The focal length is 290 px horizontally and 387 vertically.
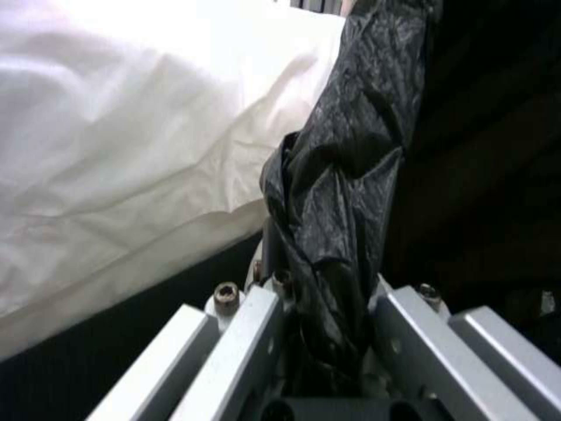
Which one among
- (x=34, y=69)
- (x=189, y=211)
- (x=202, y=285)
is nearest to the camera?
(x=34, y=69)

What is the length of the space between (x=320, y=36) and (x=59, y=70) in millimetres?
334

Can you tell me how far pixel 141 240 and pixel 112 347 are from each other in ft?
0.353

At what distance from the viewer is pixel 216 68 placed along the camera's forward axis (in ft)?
0.930

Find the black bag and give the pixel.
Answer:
(339,192)

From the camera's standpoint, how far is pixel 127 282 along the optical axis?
293 mm

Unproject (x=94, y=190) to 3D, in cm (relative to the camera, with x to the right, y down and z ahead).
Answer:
(-15.2, -1.1, 22.9)

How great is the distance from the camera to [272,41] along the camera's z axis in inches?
13.57

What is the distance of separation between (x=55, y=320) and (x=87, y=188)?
106 mm

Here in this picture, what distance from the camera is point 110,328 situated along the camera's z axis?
11.87 inches

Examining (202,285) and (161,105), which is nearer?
(161,105)

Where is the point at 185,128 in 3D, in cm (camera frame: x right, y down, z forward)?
(-9.1, -5.6, 26.9)

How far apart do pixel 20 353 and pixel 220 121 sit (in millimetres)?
238

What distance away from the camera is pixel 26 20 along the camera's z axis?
196 millimetres

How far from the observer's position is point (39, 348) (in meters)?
0.257

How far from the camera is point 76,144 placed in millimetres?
214

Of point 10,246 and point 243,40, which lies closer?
point 10,246

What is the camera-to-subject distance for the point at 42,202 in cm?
20.8
